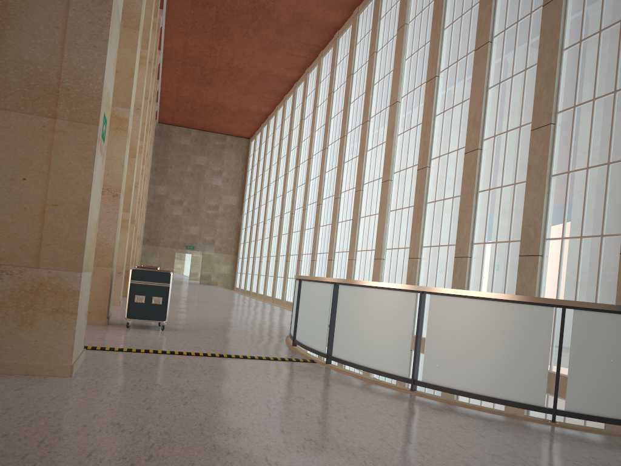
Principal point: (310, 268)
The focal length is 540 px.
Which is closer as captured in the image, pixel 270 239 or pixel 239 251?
pixel 270 239

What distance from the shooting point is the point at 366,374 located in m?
23.8

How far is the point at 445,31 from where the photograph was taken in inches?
807

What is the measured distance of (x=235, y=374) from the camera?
8.85 meters

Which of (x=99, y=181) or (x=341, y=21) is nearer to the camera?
(x=99, y=181)

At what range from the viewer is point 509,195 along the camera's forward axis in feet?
51.7

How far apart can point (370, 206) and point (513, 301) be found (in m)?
18.0

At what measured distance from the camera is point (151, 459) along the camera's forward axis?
15.1ft

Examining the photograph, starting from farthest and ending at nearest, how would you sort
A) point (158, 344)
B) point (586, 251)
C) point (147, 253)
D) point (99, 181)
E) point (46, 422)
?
point (147, 253) > point (586, 251) > point (158, 344) > point (99, 181) > point (46, 422)

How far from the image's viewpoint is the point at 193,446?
505 cm

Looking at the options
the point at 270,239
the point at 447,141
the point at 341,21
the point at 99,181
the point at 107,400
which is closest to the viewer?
the point at 107,400

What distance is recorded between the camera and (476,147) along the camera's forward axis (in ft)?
56.9

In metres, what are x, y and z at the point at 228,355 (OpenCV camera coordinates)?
(-1.61, 1.72, 10.61)

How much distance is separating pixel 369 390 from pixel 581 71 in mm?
10261

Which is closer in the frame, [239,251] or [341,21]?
[341,21]

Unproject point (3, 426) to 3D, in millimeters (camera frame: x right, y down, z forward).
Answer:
(-2901, 1492, 5068)

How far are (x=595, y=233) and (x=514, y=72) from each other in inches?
245

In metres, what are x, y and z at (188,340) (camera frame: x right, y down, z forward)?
(-2.82, 1.67, 12.39)

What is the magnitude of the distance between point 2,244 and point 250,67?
121 feet

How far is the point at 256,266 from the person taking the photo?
2021 inches

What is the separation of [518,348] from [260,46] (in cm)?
3396

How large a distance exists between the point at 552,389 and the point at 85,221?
11312 mm

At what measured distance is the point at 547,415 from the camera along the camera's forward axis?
13.4 m
